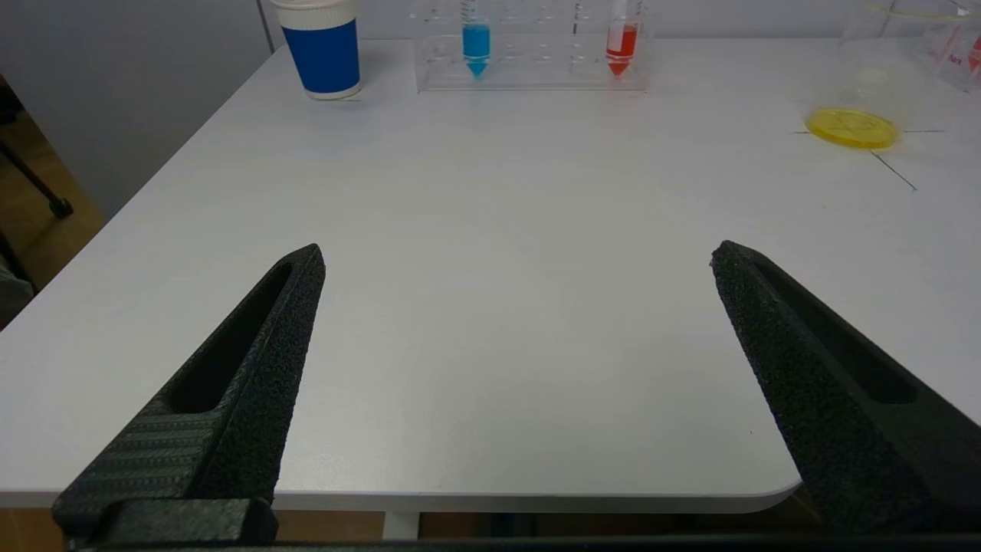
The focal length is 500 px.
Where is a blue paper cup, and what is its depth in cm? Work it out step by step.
Position in the image: (335, 41)
Edge pixels: (290, 50), (356, 47)
Apparent span = √((356 - 290)² + (50 - 47)²) = 66 px
Physical span ≈ 6.4 cm
Distance = focal length × physical span / apparent span = 500 × 6.4 / 66 = 48.5 cm
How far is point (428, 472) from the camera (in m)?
0.219
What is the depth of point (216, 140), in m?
0.453
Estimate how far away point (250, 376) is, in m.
0.081
